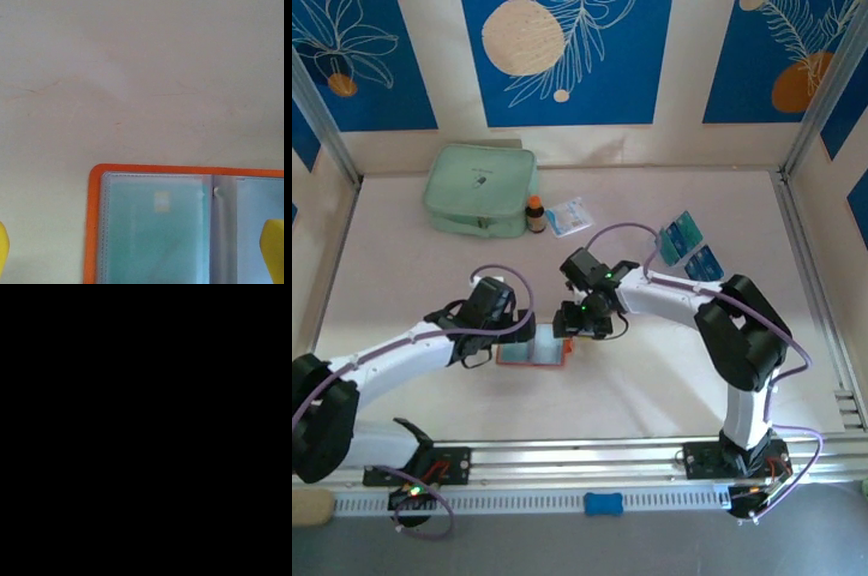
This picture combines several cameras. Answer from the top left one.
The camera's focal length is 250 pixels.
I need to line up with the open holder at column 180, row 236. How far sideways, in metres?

right 0.027 m

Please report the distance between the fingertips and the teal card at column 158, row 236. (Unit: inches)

2.0 in

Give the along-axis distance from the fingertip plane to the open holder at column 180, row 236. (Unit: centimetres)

3.5 cm

